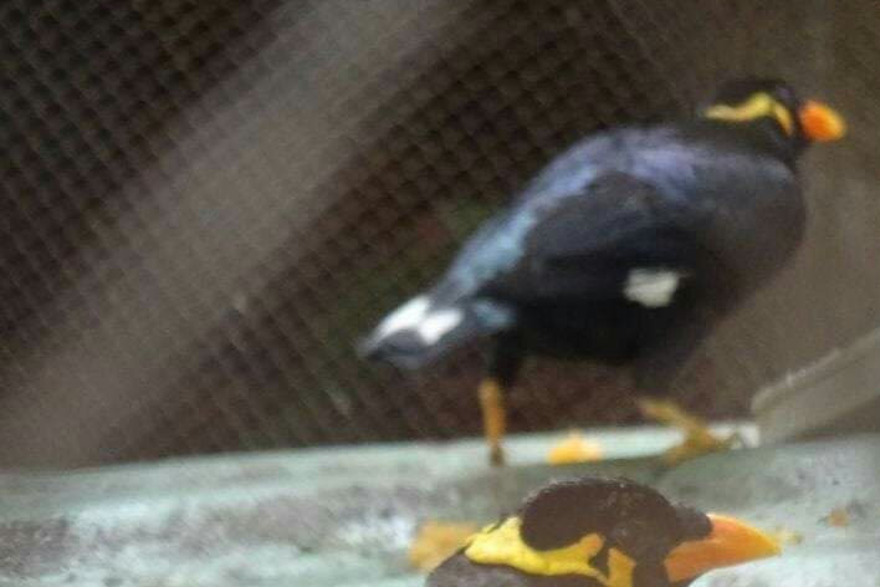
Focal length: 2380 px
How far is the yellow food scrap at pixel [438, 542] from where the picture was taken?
~71.3 centimetres

